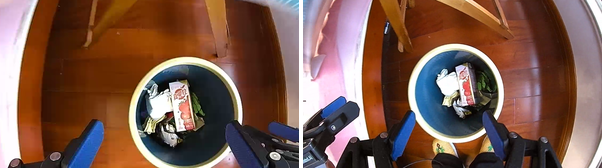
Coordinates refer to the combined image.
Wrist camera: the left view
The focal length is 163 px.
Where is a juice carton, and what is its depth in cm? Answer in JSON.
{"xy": [181, 109], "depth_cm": 44.0}
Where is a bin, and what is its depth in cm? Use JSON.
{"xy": [234, 93], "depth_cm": 34.0}
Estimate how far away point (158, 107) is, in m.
0.44
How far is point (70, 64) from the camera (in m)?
0.53
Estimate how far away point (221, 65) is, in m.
0.63
